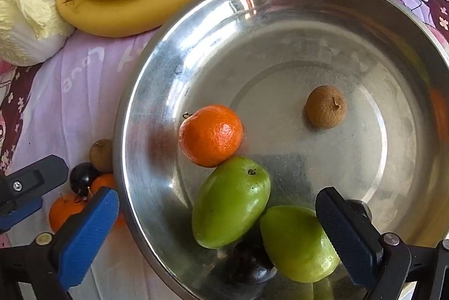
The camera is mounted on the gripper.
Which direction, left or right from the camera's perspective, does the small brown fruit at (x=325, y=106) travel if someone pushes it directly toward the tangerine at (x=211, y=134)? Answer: left
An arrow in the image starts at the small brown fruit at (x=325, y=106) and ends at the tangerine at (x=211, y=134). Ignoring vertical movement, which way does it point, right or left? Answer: left
